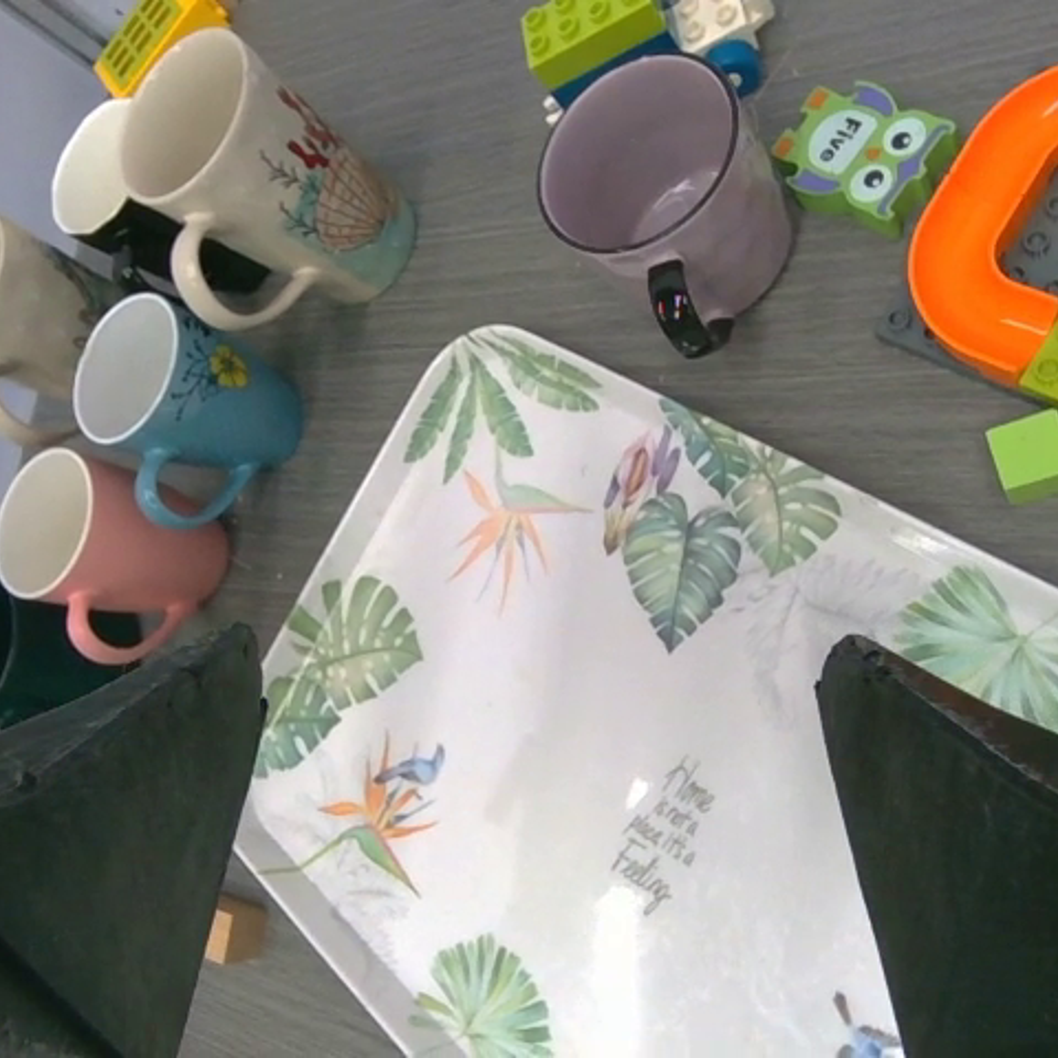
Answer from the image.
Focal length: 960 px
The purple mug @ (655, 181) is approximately 7.7 centimetres in width.
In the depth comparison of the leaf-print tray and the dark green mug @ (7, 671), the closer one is the leaf-print tray.
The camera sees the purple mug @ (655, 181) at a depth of 45.1 centimetres.
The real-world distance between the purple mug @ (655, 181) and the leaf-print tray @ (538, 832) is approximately 30.6 centimetres.
